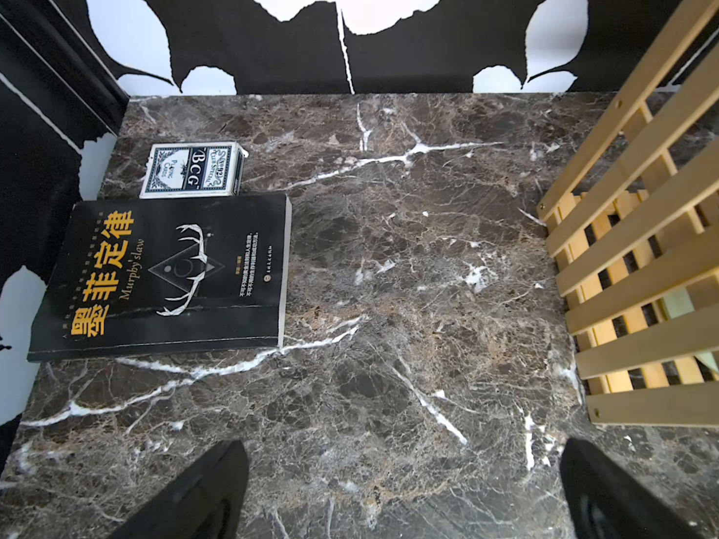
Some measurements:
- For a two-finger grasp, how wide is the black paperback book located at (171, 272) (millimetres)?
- 146 mm
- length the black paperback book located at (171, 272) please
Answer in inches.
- 8.4 in
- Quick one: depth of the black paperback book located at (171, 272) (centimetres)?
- 30.7 cm
